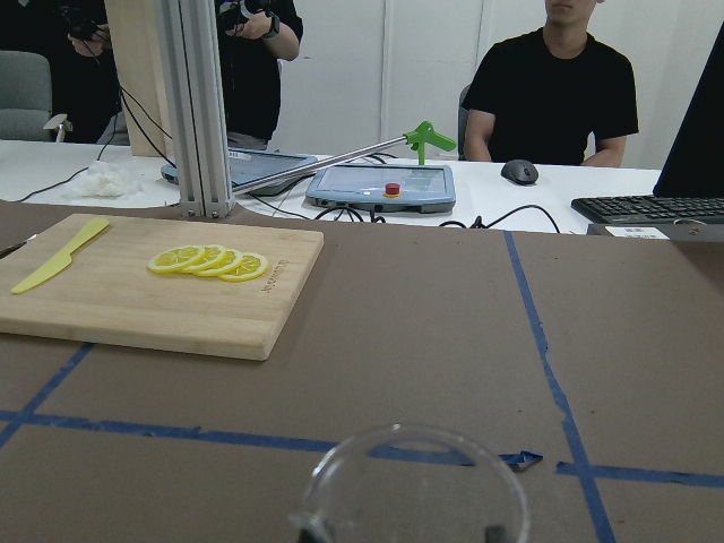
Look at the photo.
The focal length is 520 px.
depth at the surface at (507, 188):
115.3 centimeters
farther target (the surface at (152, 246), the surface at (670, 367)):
The surface at (152, 246)
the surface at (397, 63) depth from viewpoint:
239.4 centimeters
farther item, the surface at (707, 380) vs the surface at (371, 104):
The surface at (371, 104)
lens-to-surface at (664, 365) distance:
44.5 centimeters
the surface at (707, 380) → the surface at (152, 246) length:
56.0 centimeters
